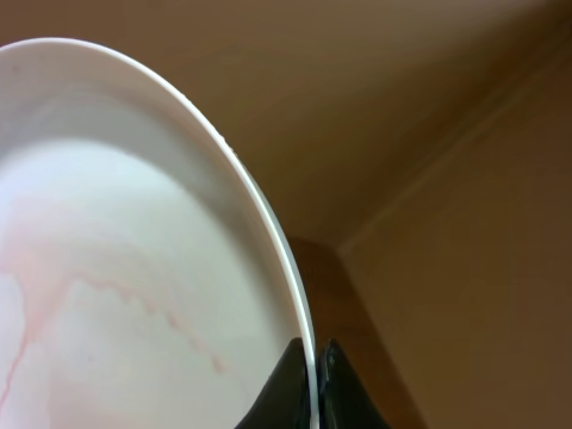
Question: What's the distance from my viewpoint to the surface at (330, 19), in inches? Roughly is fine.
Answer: about 19 inches

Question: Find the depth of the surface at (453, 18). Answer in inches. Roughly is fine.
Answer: about 21 inches

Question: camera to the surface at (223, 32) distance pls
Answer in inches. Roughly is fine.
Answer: about 18 inches

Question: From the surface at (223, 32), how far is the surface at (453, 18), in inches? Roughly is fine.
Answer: about 13 inches

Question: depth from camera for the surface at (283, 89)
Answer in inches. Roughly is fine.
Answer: about 21 inches

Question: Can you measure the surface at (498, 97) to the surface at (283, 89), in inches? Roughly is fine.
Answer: about 17 inches

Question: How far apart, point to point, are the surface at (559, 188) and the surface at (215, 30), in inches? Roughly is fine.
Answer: about 23 inches

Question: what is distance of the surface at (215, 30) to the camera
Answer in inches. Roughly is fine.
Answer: about 18 inches

